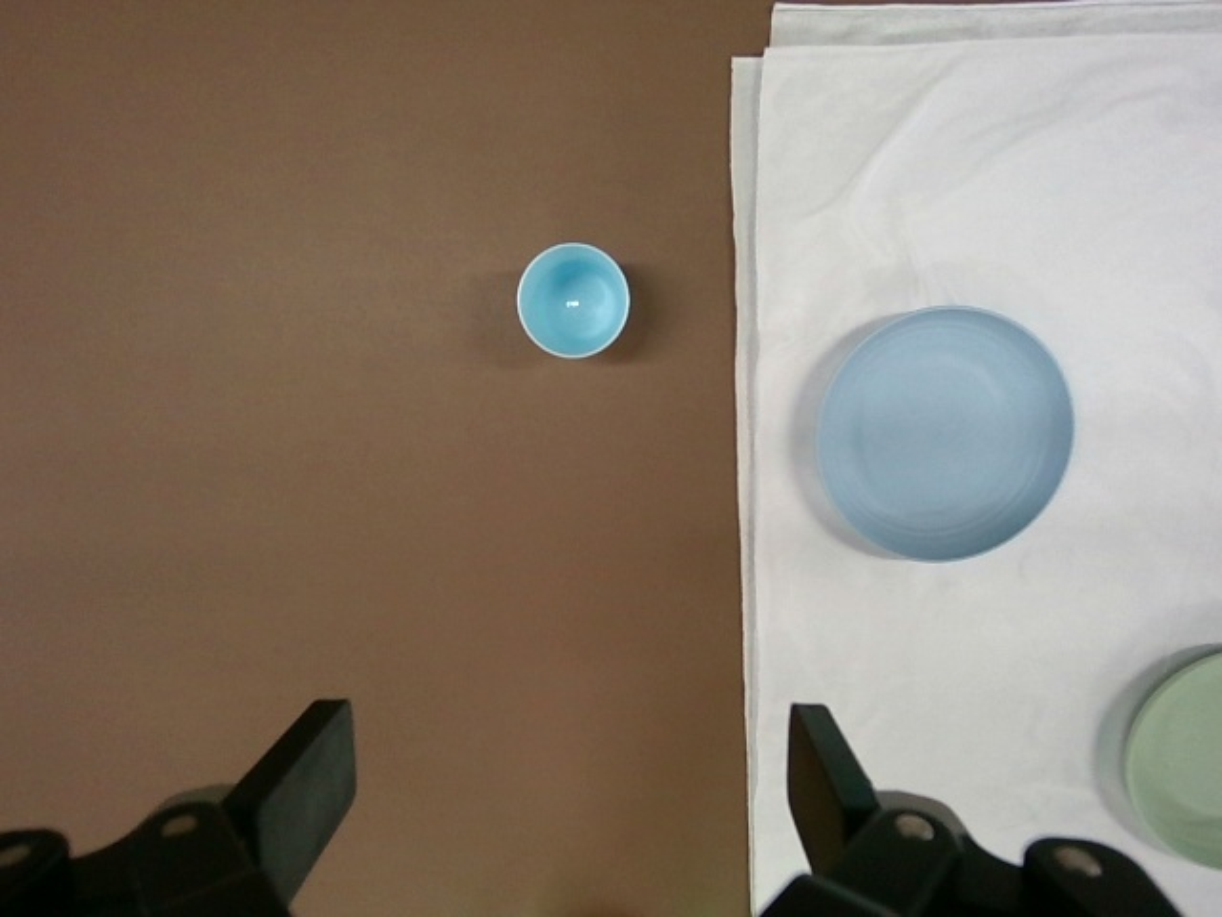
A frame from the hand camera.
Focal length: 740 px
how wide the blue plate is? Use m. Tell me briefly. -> The blue plate: about 0.203 m.
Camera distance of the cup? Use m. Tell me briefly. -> About 0.572 m from the camera.
